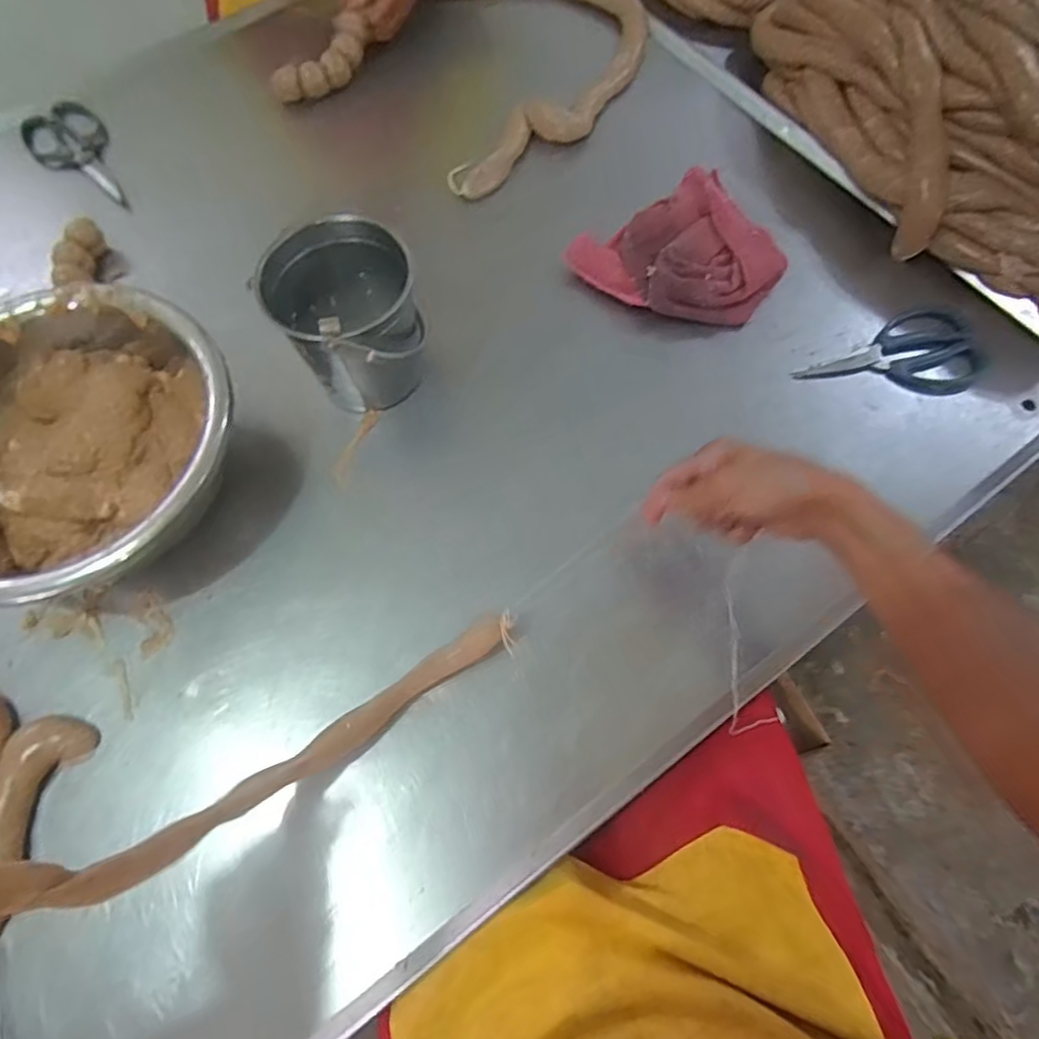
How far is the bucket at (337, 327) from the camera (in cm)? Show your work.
Opposite edges: (288, 233), (412, 393)
Physical size ~ 19.2 cm
Size in pixels = sqrt((412 - 288)**2 + (393 - 233)**2) = 202 px
Focal length ~ 630 px
Distance from the camera = focal length * physical size / size in pixels = 630 * 19.2 / 202 = 59.9 cm
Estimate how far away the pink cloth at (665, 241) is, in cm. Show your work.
Opposite edges: (638, 211), (739, 327)
Physical size ~ 16.7 cm
Size in pixels = sqrt((739 - 638)**2 + (327 - 211)**2) = 154 px
Distance from the camera = focal length * physical size / size in pixels = 630 * 16.7 / 154 = 68.3 cm
